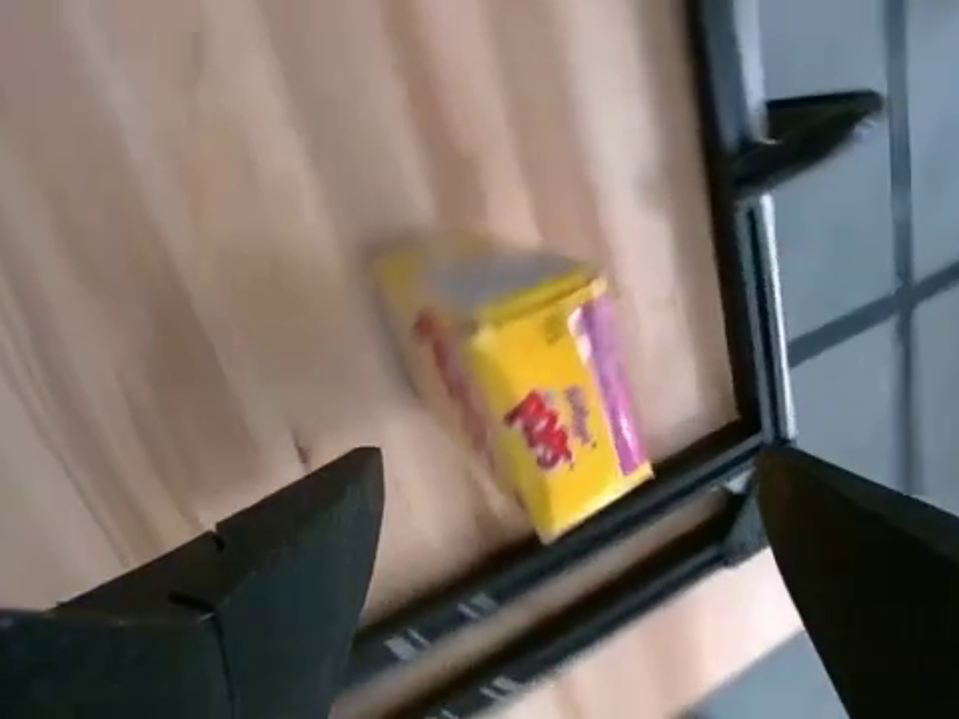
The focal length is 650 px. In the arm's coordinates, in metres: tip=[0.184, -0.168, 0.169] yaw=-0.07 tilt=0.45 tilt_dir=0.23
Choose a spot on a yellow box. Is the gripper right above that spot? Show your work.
Yellow box: pixel (514, 382)
Going straight down, the gripper lands at: (357, 313)
Gap right in the image ≈ 0.015 m
Gap up in the image ≈ -0.001 m
Image right, in the arm's axes = (cos(yaw), sin(yaw)) = (cos(-0.07), sin(-0.07)) = (0.998, -0.070)
Image up, in the arm's axes = (-sin(yaw), cos(yaw)) = (0.070, 0.998)
Move = gap right * image right + gap up * image up = 0.015 * (0.998, -0.070) + (-0.001) * (0.070, 0.998) = (0.015, -0.002) m
New position = tip + move = (0.184, -0.168) + (0.015, -0.002) = (0.199, -0.170) m
Distance to move = sqrt(0.015^2 + (-0.002)^2) = 0.015 m
Lined up (within 0.02 m)? 0.015 < 0.02, so yes
